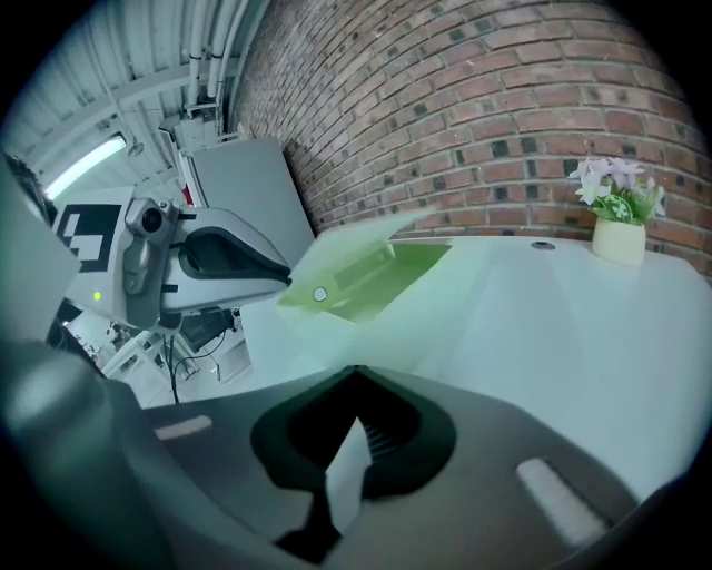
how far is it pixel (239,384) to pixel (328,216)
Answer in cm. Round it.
approximately 152 cm
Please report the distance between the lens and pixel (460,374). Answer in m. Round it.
approximately 0.14 m
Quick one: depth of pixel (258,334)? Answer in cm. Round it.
approximately 33 cm
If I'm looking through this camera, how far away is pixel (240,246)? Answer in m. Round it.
approximately 0.12 m
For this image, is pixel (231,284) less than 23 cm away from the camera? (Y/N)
Y
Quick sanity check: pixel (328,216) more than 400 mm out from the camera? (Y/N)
Y
